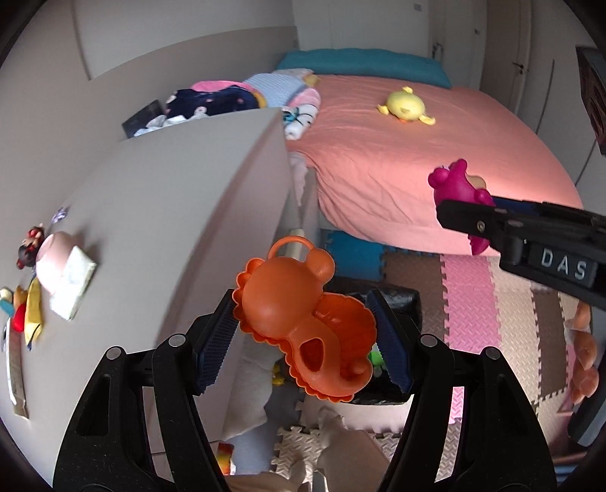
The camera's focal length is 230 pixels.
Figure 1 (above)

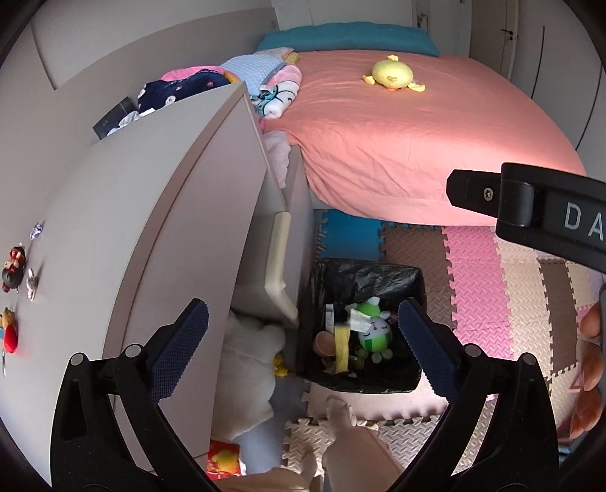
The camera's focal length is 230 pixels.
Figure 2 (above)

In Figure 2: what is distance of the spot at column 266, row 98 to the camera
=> 0.68 m.
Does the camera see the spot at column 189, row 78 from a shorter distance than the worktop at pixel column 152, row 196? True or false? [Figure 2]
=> False.
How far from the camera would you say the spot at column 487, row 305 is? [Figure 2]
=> 0.70 m.
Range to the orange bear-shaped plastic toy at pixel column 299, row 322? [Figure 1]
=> 0.09 m.
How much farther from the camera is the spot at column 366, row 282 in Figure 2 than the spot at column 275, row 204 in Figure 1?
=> 0.26 m.
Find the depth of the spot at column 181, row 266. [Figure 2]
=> 0.19 m.
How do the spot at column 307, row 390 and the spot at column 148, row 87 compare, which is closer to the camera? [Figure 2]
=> The spot at column 148, row 87.
